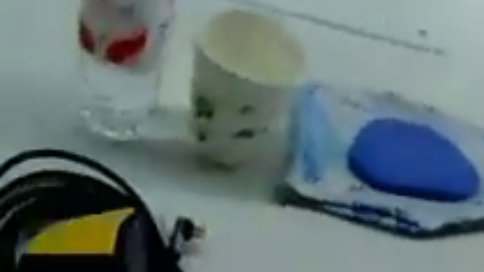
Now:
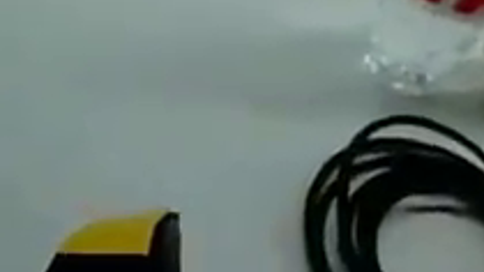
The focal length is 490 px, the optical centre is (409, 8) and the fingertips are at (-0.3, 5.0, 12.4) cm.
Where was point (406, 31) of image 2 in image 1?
[86, 78]
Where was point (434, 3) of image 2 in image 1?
[91, 53]
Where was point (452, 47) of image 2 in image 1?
[126, 95]
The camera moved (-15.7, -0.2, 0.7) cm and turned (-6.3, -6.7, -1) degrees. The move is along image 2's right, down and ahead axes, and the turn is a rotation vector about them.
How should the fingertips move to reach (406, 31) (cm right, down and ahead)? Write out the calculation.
Match in image 1: (86, 78)
Lens distortion: too large to triangulate
Depth by eye ≈ 25.1 cm
Right of the camera = (x - centre x) × depth / focal length = (406 - 409) × 25.1 / 490 = -0.2 cm
Down from the camera = (y - centre y) × depth / focal length = (31 - 8) × 25.1 / 490 = 1.2 cm
Offset = (right, down, depth) - fingertips = (-0.2, 1.2, 25.1) - (-0.3, 5.0, 12.4) = (0.1, -3.8, 12.7) cm
Would closing now pinch that exact spot? no
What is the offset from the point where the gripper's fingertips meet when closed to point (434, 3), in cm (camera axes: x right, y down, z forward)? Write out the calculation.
Match in image 1: (91, 53)
Lens distortion: too large to triangulate
Depth by eye ≈ 23.7 cm
Right of the camera = (x - centre x) × depth / focal length = (434 - 409) × 23.7 / 490 = 1.2 cm
Down from the camera = (y - centre y) × depth / focal length = (3 - 8) × 23.7 / 490 = -0.2 cm
Offset = (right, down, depth) - fingertips = (1.2, -0.2, 23.7) - (-0.3, 5.0, 12.4) = (1.5, -5.2, 11.3) cm
Would closing now pinch that exact spot? no
